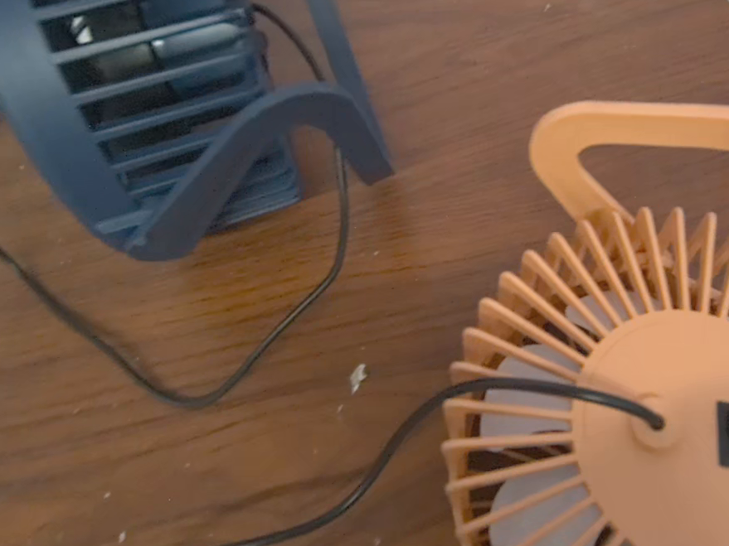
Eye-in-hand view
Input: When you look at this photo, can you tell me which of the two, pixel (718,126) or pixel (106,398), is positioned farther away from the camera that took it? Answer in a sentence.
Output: Pixel (106,398), it's more distant.
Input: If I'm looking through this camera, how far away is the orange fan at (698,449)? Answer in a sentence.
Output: I'd estimate 126 mm.
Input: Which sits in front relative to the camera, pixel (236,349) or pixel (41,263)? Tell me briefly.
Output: Should be pixel (236,349).
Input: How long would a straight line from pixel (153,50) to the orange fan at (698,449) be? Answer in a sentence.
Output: I'd say 179 mm.
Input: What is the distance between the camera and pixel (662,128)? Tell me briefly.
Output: Roughly 131 mm from the viewpoint.
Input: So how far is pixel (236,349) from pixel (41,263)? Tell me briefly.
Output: roughly 105 mm
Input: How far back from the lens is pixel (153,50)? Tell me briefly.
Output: Roughly 171 mm from the viewpoint.
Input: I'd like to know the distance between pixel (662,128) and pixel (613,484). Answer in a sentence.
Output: I'd say 83 mm.
